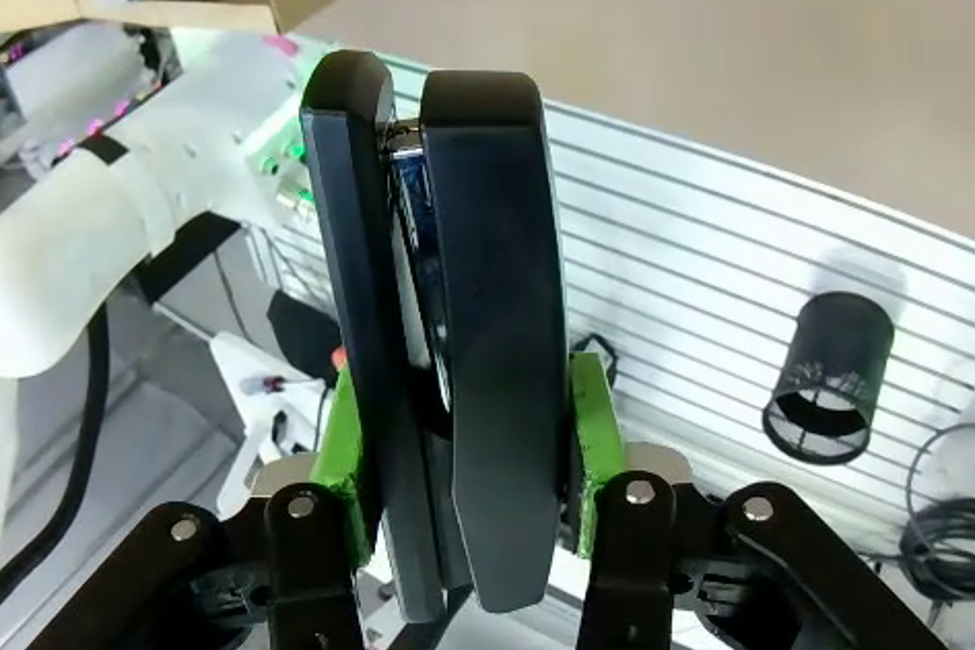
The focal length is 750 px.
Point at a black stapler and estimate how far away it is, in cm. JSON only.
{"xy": [458, 347], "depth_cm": 11.9}
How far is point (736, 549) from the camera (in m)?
0.095
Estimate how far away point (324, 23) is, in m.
0.426
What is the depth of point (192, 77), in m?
0.662
